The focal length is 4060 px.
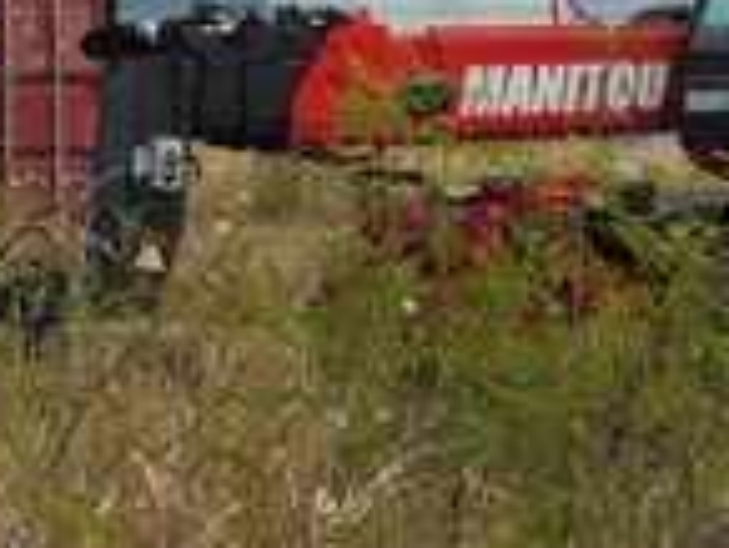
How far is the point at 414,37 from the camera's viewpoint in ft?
39.6

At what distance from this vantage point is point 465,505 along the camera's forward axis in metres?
6.62

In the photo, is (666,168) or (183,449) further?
(666,168)

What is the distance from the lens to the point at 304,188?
7463 millimetres

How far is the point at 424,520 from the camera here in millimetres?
6564

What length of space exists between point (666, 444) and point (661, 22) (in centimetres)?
679

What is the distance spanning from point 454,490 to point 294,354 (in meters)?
0.39

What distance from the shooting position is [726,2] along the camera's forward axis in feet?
41.6

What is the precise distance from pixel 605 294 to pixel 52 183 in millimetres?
14086

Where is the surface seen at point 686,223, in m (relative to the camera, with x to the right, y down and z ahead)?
(0.58, -0.09, 7.30)

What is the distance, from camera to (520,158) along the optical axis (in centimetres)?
1200

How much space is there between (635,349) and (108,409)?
849 mm

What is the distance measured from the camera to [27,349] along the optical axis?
6.86 m

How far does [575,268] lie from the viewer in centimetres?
690

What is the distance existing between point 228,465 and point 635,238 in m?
0.82

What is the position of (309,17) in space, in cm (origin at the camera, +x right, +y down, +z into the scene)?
(-16, -75, 1196)

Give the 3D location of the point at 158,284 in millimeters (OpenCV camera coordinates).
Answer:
(-380, 18, 7661)

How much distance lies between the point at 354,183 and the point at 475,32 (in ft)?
16.3

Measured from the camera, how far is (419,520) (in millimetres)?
6561

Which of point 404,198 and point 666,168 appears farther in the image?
point 666,168
